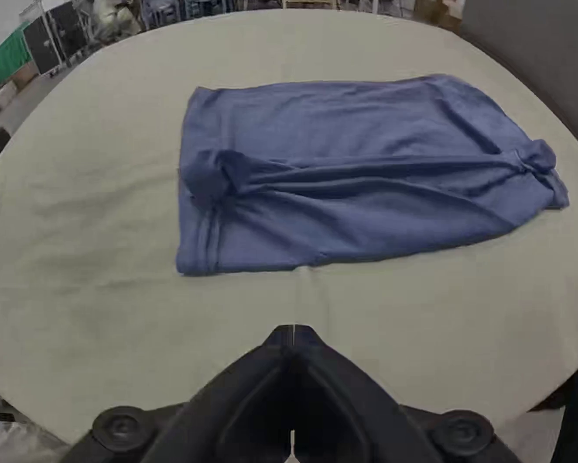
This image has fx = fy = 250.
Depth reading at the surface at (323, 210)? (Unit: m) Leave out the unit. 0.256
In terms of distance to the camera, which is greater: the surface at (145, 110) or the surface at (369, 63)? surface at (369, 63)
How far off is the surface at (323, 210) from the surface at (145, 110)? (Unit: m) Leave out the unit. 0.405
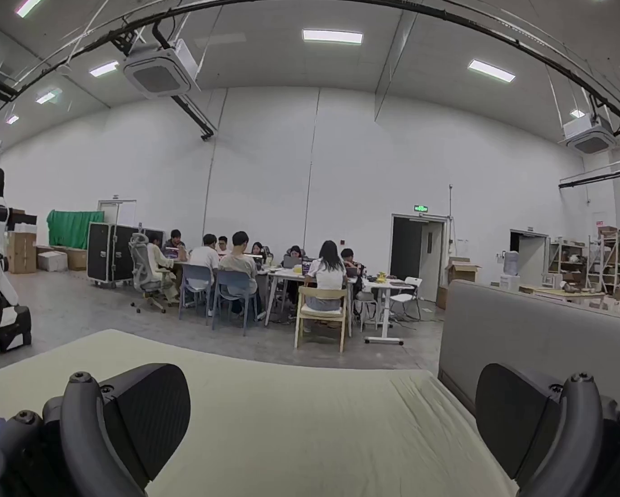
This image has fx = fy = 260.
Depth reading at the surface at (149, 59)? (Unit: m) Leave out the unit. 2.290
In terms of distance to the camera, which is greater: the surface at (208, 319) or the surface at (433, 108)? surface at (433, 108)
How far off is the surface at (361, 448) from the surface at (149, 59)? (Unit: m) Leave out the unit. 4.109
